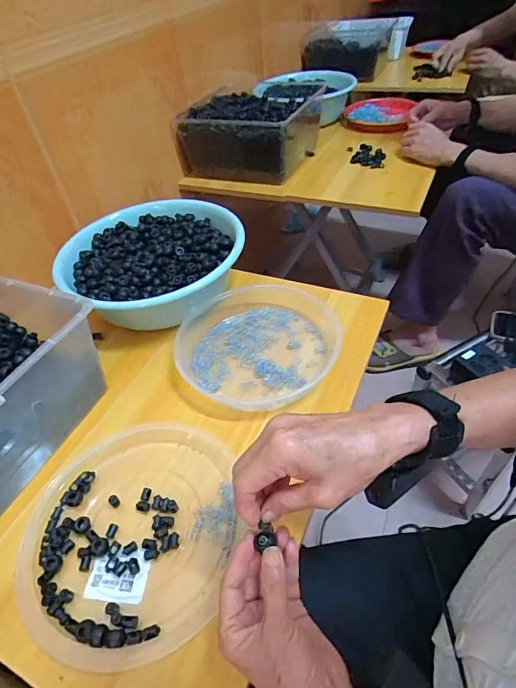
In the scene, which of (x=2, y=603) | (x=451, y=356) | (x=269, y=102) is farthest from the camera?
(x=269, y=102)

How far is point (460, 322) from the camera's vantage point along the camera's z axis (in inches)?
41.66

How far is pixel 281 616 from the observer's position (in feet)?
0.933

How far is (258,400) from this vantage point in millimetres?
532

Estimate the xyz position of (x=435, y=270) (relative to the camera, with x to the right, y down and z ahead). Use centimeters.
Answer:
(42.6, -17.7, 96.8)

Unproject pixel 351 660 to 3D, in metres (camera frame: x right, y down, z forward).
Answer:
(0.087, 0.295, 0.377)

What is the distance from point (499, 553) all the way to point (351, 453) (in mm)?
232

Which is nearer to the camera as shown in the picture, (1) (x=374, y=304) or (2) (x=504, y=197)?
(1) (x=374, y=304)

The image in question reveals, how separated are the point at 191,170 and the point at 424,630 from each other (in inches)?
39.58

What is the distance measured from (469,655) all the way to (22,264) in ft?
2.559

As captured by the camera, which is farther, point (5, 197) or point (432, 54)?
point (432, 54)

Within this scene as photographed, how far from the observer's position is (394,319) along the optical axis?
1.068 meters

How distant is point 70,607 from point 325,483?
0.293 m

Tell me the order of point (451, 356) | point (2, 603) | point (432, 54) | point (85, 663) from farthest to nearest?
point (432, 54)
point (451, 356)
point (2, 603)
point (85, 663)

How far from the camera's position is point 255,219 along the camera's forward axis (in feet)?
4.943

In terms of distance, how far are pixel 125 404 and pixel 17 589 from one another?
0.755ft

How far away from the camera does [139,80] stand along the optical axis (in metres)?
0.840

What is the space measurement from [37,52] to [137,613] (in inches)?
31.42

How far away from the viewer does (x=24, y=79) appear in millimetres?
640

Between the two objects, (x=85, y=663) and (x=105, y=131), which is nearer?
(x=85, y=663)

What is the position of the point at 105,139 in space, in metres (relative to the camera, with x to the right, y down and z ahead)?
(-0.327, -0.439, 0.868)

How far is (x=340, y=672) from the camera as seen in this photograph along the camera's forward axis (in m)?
0.282

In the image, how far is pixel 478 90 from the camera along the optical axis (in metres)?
1.315
